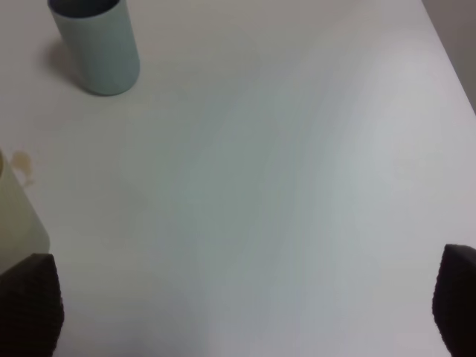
- Which way, left or right, would the small yellowish stain at (20,161) travel in the picture if someone kicked it straight at the teal cup at (97,44)?
= right
- In standard image pixel coordinates, would the check x(the teal cup at (97,44)) > x(the small yellowish stain at (20,161)) pass?
= yes
